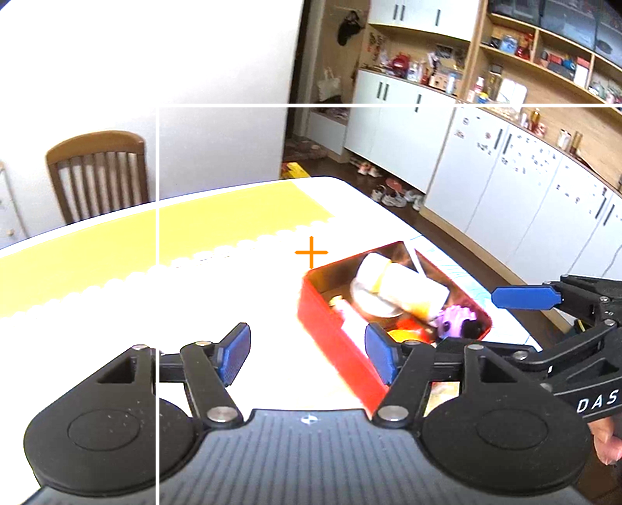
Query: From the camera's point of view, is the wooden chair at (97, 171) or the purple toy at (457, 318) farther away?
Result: wooden chair
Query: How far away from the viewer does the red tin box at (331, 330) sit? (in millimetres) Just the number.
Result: 287
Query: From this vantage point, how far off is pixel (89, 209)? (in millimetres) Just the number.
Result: 903
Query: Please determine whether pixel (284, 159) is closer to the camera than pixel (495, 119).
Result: no
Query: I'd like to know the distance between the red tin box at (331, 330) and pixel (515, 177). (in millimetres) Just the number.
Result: 1834
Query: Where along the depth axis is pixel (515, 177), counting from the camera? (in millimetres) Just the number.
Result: 1452
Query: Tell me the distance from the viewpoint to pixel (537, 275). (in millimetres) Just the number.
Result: 1490
